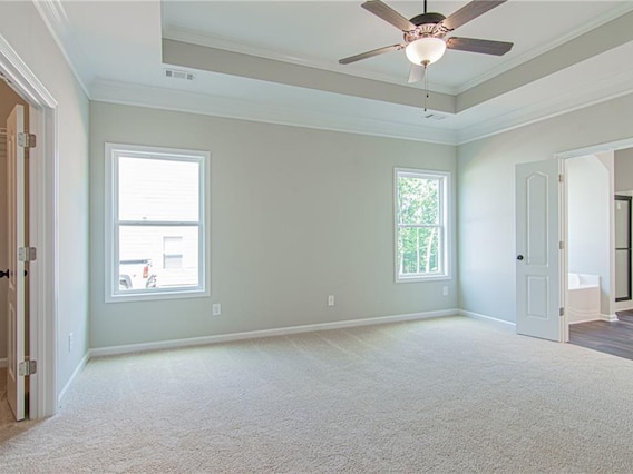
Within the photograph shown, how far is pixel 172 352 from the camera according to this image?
415cm

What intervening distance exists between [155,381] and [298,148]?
313 centimetres

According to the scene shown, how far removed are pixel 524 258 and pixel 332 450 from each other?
149 inches

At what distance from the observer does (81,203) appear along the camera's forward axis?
12.0 feet

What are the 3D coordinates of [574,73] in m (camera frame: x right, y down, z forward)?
(2.60, -1.65, 3.83)

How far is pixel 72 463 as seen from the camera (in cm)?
215

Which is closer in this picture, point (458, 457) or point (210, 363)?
point (458, 457)

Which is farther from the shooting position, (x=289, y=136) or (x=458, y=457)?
(x=289, y=136)

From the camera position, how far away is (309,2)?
3167 mm

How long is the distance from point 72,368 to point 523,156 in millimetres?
5549

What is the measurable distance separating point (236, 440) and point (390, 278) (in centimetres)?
361

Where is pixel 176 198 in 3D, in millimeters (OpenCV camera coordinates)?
(-1613, -444, 4420)

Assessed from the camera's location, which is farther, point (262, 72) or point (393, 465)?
point (262, 72)

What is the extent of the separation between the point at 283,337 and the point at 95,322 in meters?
2.06

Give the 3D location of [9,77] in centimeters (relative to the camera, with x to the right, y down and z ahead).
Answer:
(-173, -90, 217)

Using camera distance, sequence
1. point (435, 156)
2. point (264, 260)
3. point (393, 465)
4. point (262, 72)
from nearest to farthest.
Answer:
point (393, 465)
point (262, 72)
point (264, 260)
point (435, 156)

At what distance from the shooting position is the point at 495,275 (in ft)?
17.7

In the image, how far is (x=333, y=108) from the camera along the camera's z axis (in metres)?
4.86

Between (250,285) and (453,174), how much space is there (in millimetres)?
3625

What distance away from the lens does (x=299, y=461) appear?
7.02ft

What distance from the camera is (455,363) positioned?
3762 mm

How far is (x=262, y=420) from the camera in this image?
263 cm

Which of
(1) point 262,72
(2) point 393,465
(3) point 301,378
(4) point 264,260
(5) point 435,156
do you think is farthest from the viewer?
(5) point 435,156
